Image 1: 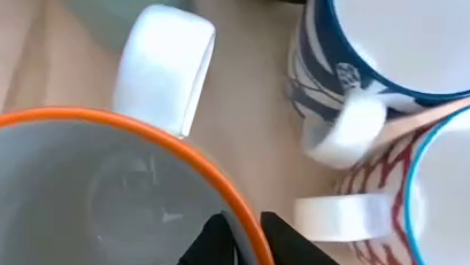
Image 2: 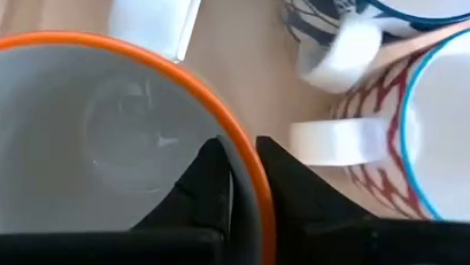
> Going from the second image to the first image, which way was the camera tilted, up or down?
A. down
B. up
B.
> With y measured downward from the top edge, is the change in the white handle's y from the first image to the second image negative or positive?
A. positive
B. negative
B.
